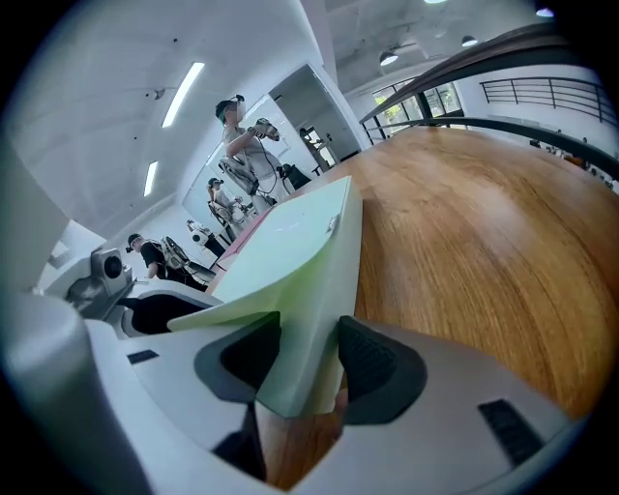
The camera is separated from the spot at pixel [316, 138] by 4.79 meters.
From the viewpoint of this photo, the spot at pixel [218, 124] is 2.28 meters away.
From where the picture was taken, the spot at pixel [187, 243] is about 3.80 meters away.
Measured point to point, the spot at pixel [395, 129] and the spot at pixel [187, 243] are 8.13 meters apart.
